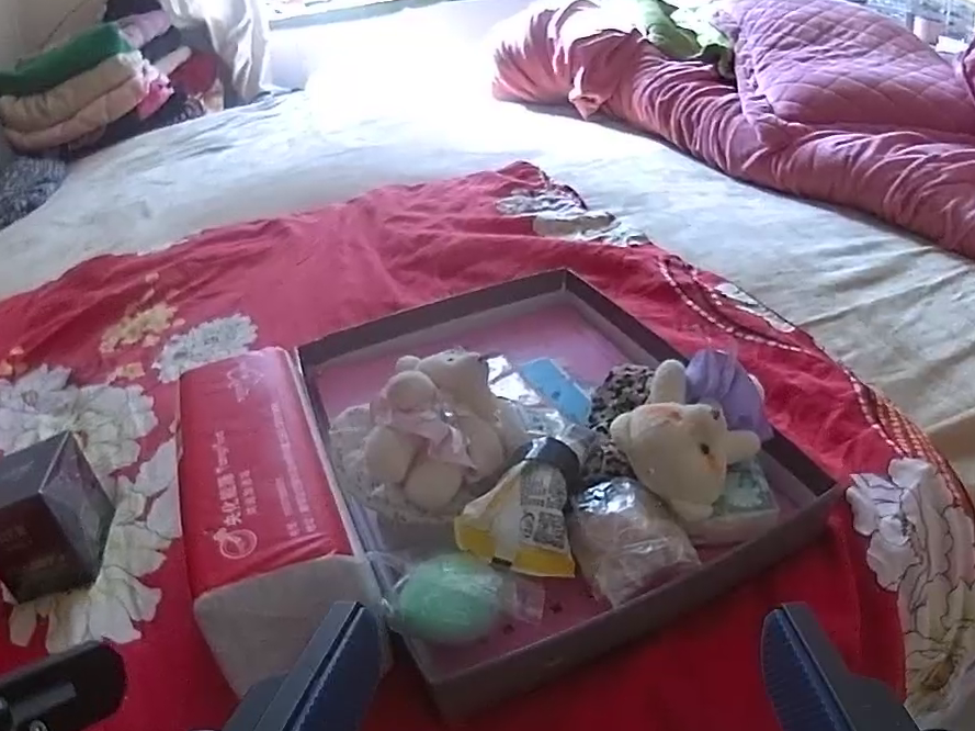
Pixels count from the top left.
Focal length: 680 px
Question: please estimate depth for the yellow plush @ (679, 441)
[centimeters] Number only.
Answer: 31

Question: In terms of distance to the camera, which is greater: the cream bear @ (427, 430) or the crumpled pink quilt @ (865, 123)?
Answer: crumpled pink quilt

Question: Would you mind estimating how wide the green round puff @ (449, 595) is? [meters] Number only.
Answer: 0.05

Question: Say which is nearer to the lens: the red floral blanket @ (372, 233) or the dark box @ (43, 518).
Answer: dark box

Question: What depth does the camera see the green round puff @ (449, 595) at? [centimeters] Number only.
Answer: 28

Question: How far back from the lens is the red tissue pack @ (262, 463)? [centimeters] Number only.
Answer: 28

